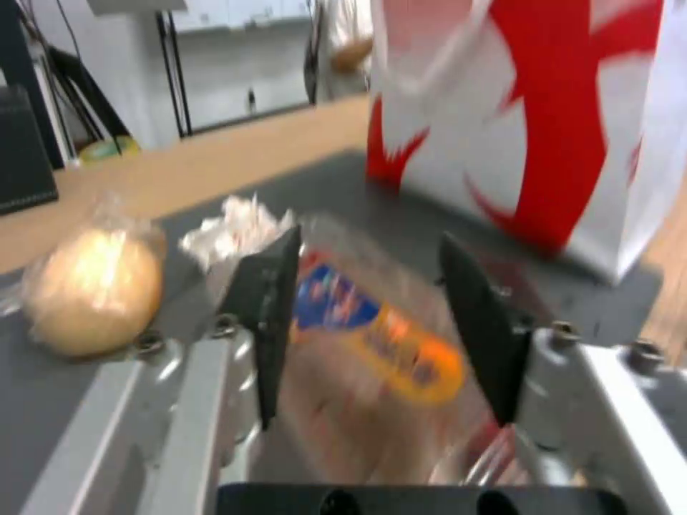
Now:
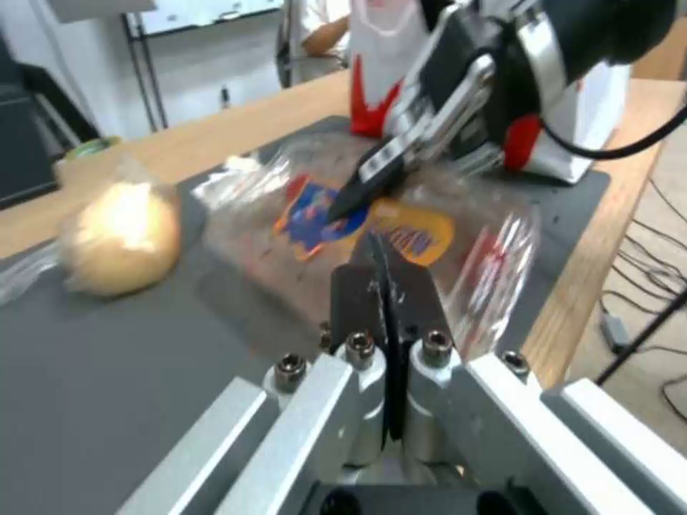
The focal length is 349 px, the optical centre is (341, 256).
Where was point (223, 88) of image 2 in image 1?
[250, 91]
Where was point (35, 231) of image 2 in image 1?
[17, 252]
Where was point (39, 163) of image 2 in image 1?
[38, 171]
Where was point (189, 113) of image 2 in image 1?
[214, 113]
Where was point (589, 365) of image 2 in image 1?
hidden
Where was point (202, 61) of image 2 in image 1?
[231, 62]
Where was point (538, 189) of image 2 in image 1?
[576, 282]
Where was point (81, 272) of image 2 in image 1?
[39, 329]
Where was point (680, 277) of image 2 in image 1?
out of view
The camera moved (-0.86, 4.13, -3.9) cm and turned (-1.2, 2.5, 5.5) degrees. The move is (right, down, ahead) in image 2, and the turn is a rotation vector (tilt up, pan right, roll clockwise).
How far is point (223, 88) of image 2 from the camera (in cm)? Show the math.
In image 1: (250, 91)
Lens distortion: small, but non-square pixels can throw off triangulation
Depth by eye ≈ 291.4 cm
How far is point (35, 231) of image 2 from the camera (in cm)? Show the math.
In image 1: (17, 252)
Lens distortion: small
Without the rotation = (17, 252) rotated by (1.2, -2.5, -5.5) degrees = (-12, 278)
Parallax in x = -12 − 35 = -47 px
Pixels from centre = -12 − 341 = -353 px
Depth = (focal length × move right − pixels from centre × move ahead) / parallax = (349 × (-0.86) − (-353) × (-3.9)) / (-47) = (-300.14 − 1376.7) / (-47) = -1676.84 / (-47) = 35.7 cm
